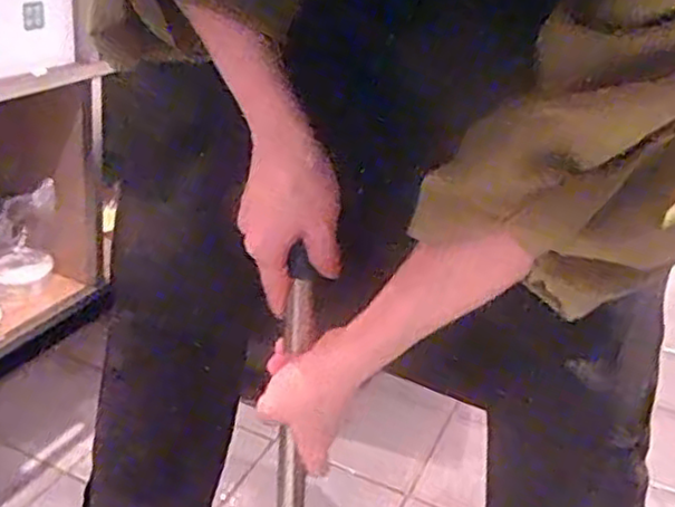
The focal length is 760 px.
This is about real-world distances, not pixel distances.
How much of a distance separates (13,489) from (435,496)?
53.6 centimetres

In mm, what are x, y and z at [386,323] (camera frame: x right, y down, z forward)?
(29, 41, 453)

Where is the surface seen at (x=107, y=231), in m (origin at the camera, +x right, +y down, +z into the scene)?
(-0.375, -0.036, 1.228)

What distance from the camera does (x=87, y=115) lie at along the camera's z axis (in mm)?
1112

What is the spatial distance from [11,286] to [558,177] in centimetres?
103.4

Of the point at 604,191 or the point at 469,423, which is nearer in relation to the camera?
the point at 604,191

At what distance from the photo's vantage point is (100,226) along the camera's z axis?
1.212 metres

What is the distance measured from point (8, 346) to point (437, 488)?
63.3 centimetres

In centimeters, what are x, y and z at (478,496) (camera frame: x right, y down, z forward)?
(18.6, 32.2, 101.8)

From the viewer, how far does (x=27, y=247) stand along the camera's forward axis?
1.193 m

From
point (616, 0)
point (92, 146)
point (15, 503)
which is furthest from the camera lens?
point (92, 146)

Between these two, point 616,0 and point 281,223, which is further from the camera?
point 281,223

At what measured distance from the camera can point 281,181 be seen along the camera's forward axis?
447mm

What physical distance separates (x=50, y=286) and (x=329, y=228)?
2.898ft

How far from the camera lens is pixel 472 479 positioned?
1047 millimetres

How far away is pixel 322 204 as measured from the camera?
0.454 m

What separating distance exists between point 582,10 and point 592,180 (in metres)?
0.070

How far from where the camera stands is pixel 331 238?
1.530 ft

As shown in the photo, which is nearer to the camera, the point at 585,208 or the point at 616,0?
the point at 616,0

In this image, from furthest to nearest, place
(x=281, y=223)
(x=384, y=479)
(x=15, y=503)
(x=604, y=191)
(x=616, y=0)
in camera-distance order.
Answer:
1. (x=384, y=479)
2. (x=15, y=503)
3. (x=281, y=223)
4. (x=604, y=191)
5. (x=616, y=0)

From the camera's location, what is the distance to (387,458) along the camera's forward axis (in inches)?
40.82

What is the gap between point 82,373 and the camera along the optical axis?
120.3cm

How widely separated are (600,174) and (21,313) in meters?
1.051
